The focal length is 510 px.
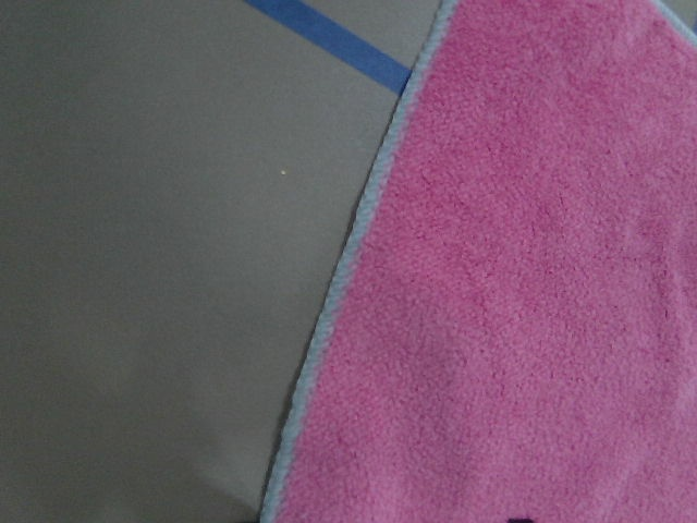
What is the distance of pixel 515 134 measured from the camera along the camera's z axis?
0.178 meters

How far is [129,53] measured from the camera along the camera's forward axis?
0.138 metres

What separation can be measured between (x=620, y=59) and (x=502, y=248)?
0.317 ft

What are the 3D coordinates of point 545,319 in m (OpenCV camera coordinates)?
(0.069, 0.020, 0.178)

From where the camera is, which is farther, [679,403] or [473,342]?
[679,403]

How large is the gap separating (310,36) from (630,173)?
0.132 metres

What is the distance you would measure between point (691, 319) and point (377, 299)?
13.7 centimetres

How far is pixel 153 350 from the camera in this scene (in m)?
0.137

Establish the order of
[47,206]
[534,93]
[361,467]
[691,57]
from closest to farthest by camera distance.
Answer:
[47,206] < [361,467] < [534,93] < [691,57]

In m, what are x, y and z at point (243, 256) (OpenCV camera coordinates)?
(-0.030, -0.002, 0.146)

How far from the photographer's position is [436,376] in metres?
0.163

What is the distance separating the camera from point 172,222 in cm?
14.0

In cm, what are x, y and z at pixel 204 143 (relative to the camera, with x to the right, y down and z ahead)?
(-4.1, -3.4, 14.4)

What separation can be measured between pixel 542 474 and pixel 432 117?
0.128 m

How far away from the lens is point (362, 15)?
16.3cm

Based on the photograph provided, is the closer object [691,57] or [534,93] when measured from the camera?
[534,93]

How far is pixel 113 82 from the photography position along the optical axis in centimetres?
13.7

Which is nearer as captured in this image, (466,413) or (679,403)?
(466,413)

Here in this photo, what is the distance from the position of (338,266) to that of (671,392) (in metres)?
0.144

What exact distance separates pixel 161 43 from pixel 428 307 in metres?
0.111

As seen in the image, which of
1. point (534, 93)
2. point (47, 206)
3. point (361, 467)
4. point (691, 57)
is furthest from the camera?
point (691, 57)

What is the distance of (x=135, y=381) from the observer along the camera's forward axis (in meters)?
0.135

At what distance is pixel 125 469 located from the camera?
13.3 centimetres
